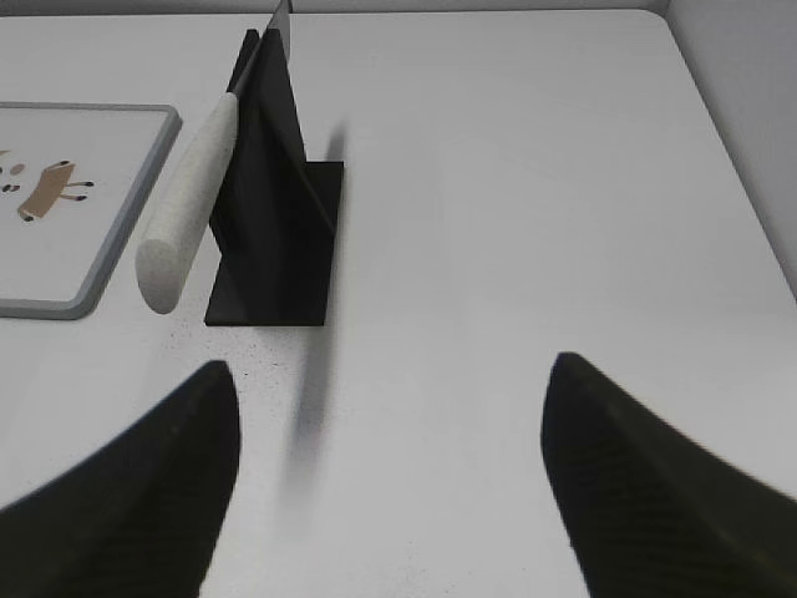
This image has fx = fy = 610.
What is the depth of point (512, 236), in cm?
44.2
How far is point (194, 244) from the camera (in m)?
0.261
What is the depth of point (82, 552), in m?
0.064
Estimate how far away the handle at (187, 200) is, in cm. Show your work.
True size ≈ 2.1 cm
Opposite edges: (166, 192), (211, 209)
Apparent size = √((211 - 166)² + (209 - 192)²) = 48 px
Depth = focal length × true size / apparent size = 610 × 2.1 / 48 = 26.7 cm
